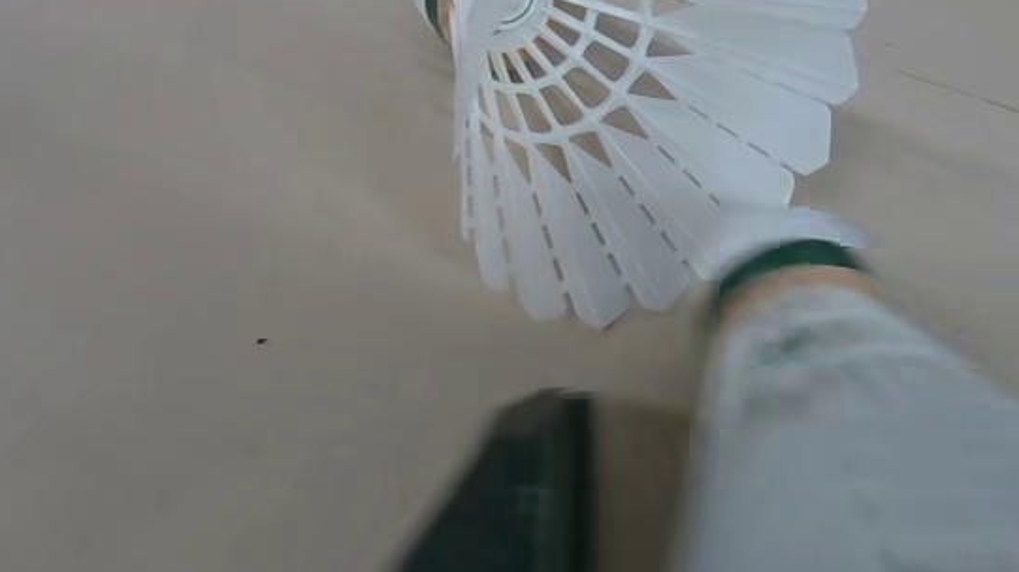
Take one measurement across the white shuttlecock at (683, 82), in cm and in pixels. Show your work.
Physical size ~ 7.1 cm
Opposite edges: (456, 131), (852, 47)
Size in the image = sqrt((852 - 456)**2 + (131 - 47)**2) = 405 px
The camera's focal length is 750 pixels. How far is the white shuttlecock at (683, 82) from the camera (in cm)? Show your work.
Depth = focal length * physical size / size in the image = 750 * 7.1 / 405 = 13.1 cm
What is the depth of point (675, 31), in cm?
13.0
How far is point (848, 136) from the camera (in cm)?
13.9
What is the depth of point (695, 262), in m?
0.11
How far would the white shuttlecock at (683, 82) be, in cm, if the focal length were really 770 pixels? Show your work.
Depth = focal length * physical size / size in the image = 770 * 7.1 / 405 = 13.5 cm
